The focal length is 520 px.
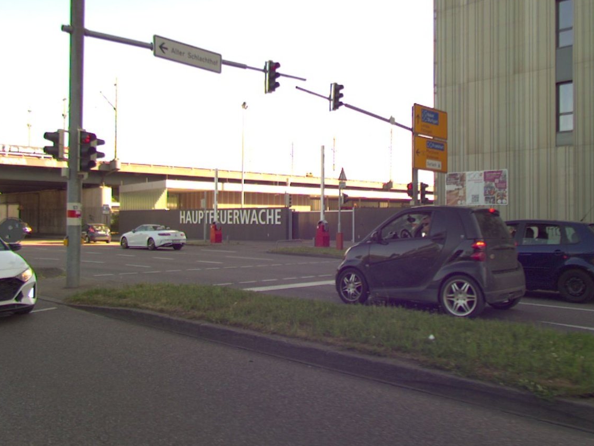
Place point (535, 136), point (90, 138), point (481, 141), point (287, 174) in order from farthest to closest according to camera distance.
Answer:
point (287, 174)
point (481, 141)
point (535, 136)
point (90, 138)

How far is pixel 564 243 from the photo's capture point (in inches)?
355

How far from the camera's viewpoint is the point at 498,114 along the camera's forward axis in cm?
2612

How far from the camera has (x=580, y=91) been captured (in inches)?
926

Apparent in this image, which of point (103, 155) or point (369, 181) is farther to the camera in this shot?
point (369, 181)

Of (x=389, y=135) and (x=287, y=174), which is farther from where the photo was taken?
(x=287, y=174)

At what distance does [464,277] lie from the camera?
273 inches

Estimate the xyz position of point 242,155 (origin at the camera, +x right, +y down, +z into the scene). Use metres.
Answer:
(-5.15, -6.29, 50.38)

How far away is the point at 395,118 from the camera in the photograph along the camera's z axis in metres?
19.9

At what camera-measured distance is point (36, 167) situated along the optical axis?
1909 inches

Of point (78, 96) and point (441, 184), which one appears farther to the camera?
point (441, 184)

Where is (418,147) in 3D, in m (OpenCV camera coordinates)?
(4.88, -2.97, 20.91)

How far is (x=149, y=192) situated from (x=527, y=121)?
33837 mm

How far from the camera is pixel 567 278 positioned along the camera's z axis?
8.93 metres

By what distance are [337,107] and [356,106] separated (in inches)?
55.0

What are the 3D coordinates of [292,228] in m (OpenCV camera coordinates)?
(-0.29, 0.39, 36.63)

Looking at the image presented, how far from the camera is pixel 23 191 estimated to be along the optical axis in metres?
65.2

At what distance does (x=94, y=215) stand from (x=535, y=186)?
43.1 meters

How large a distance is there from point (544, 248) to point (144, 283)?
7.91 m

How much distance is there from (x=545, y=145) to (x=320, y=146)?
37.3 ft

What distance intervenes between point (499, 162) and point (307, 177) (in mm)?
45794

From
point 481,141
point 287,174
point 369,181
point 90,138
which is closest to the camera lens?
point 90,138

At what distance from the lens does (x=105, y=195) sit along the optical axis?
53792mm
